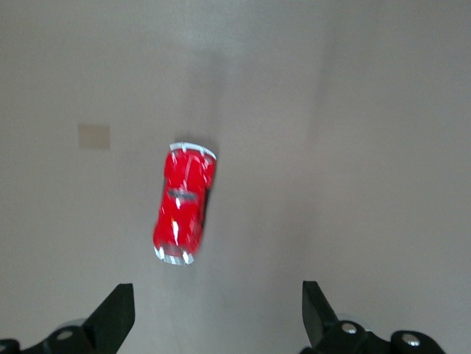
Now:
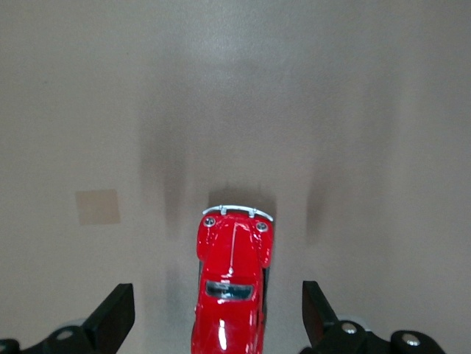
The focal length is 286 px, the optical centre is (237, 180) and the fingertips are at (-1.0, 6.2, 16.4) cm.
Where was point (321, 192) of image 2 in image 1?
[253, 144]
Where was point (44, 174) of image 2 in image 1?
[55, 108]
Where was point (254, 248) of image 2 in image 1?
[201, 174]
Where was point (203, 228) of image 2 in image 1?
[169, 158]
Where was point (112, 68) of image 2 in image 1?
[116, 39]
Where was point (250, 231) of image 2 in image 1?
[200, 162]
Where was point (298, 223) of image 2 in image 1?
[233, 163]
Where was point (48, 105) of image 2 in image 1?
[64, 57]
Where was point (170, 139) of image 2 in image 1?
[152, 95]
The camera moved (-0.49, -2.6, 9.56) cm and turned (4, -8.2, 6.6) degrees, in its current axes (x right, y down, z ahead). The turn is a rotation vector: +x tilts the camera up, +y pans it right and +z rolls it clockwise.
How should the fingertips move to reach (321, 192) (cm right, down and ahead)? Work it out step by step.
Same point in image 1: (253, 144)
Lens distortion: small
Without the rotation = (253, 144) rotated by (-4, 8.2, -6.6) degrees = (291, 160)
Parallax in y = 160 − 192 = -32 px
Pixels from centre = 160 − 180 = -20 px
Depth = (focal length × move down − pixels from centre × move ahead) ÷ parallax = (286 × (-2.6) − (-20) × 9.56) ÷ (-32) = (-743.6 − (-191.2)) ÷ (-32) = -552.4 ÷ (-32) = 17.3 cm
Right of the camera = (x − centre x) × depth ÷ focal length = (321 − 237) × 17.3 ÷ 286 = 5.1 cm
Down from the camera = (y − centre y) × depth ÷ focal length = (192 − 180) × 17.3 ÷ 286 = 0.7 cm
Offset = (right, down, depth) − fingertips = (5.1, 0.7, 17.3) − (-1.0, 6.2, 16.4) = (6.1, -5.5, 0.9) cm
If I closed now, would that point be between the fingertips? no
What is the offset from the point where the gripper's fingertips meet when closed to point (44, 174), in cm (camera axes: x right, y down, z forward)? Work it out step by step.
Same point in image 1: (55, 108)
Lens distortion: small
Without the rotation = (55, 108) rotated by (-4, 8.2, -6.6) degrees = (105, 151)
Parallax in x = 105 − 44 = 61 px
Pixels from centre = 105 − 237 = -132 px
Depth = (focal length × move right − pixels from centre × move ahead) ÷ parallax = (286 × (-0.49) − (-132) × 9.56) ÷ 61 = (-140.14 − (-1261.92)) ÷ 61 = 1121.78 ÷ 61 = 18.4 cm
Right of the camera ≈ -12.6 cm
Down from the camera ≈ -0.4 cm
Offset = (right, down, depth) − fingertips = (-12.6, -0.4, 18.4) − (-1.0, 6.2, 16.4) = (-11.6, -6.6, 2.0) cm
If I closed now, would that point be between the fingertips? no
